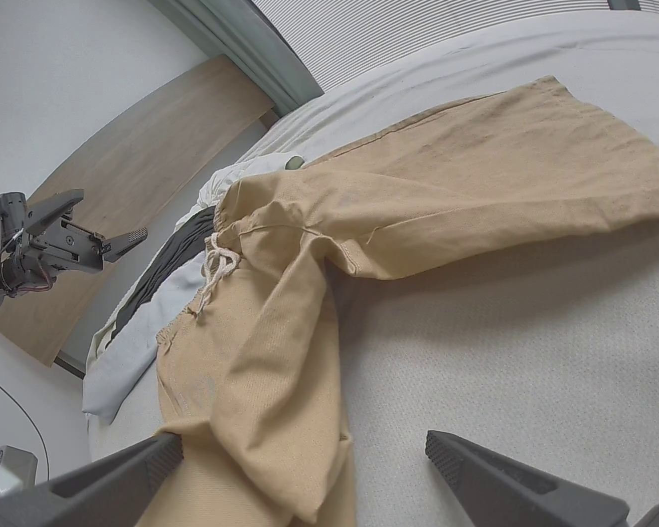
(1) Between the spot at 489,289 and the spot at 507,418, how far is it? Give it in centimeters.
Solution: 6.2
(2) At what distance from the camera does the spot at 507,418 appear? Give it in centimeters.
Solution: 7.8
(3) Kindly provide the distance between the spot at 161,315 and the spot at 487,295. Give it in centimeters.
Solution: 39.1
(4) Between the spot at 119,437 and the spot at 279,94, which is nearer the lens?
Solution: spot at 119,437
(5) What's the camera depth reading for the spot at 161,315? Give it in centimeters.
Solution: 33.0
